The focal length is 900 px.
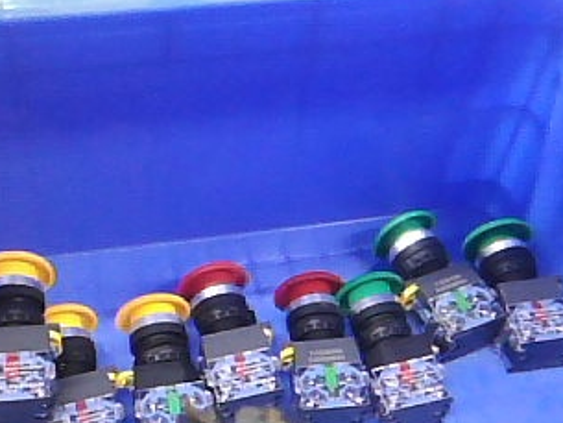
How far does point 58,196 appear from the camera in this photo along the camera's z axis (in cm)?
46.4

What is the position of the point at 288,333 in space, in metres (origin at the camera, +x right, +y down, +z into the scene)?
(0.004, 0.062, 0.461)

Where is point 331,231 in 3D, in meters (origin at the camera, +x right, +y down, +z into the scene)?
(0.029, 0.012, 0.531)

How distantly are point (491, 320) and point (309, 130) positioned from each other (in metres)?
0.135

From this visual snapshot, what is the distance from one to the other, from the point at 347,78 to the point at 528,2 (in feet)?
0.302

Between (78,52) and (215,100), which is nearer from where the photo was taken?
(78,52)

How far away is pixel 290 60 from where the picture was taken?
0.438m

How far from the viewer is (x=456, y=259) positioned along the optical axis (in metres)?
0.513

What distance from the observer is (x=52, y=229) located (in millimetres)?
481

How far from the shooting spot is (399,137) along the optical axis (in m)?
0.495

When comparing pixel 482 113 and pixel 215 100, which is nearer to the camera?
pixel 215 100

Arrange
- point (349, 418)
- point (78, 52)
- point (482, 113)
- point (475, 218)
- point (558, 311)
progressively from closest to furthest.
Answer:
point (78, 52) → point (349, 418) → point (558, 311) → point (482, 113) → point (475, 218)

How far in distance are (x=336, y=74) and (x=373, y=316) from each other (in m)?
0.122

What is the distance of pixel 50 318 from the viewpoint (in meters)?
0.432

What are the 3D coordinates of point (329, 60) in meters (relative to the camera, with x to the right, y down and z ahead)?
(0.023, -0.073, 0.445)

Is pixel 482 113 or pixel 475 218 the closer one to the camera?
pixel 482 113

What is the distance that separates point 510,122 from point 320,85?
0.116 metres

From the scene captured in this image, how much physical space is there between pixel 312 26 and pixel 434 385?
0.179 m

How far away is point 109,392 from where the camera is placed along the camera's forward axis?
415mm

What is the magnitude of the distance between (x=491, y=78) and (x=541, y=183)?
6.5 cm

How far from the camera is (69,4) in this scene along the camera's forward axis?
394 mm

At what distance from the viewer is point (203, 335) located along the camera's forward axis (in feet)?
1.448

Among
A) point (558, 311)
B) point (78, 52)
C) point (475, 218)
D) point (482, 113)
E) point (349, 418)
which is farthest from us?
point (475, 218)
